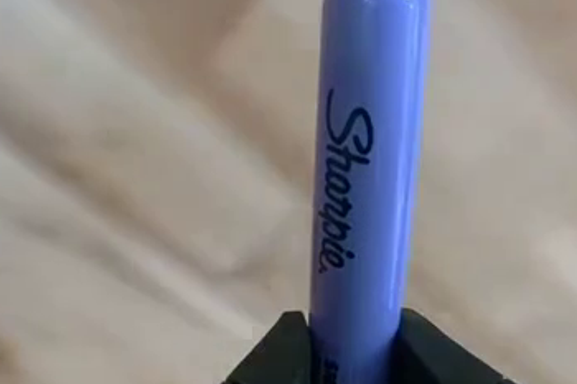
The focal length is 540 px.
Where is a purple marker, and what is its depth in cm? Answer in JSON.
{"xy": [375, 23], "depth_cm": 7.5}
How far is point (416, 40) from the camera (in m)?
0.077
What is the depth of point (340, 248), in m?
0.084
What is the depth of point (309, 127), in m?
0.174
